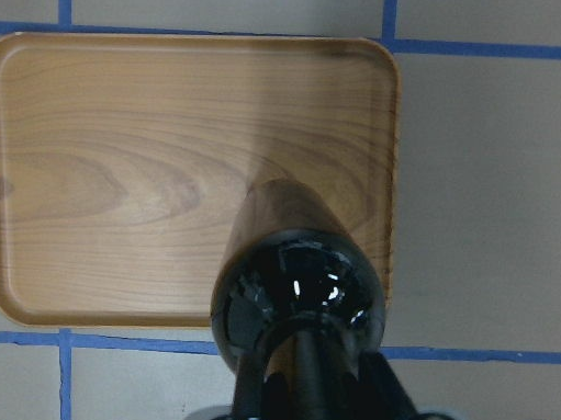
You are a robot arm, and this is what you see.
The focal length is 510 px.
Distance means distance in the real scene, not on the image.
Q1. Determine the distance from the point at column 128, row 273 to the point at column 247, row 344.
A1. 24.0 centimeters

Q2. closest to cam between the point at column 303, row 250 and the point at column 15, row 79?
A2. The point at column 303, row 250

Q3. What depth does the camera see the point at column 346, row 297 at?
A3. 18.8 centimeters

Q4. Give the depth of the point at column 291, row 271 relative to the camera.
A4. 18.8 centimeters

Q5. Which of these is closer to the viewer: the point at column 247, row 344 or the point at column 557, row 415?
A5. The point at column 247, row 344

Q6. Compute the depth of the point at column 128, row 273 in camera coordinates.
A6. 40.2 centimeters

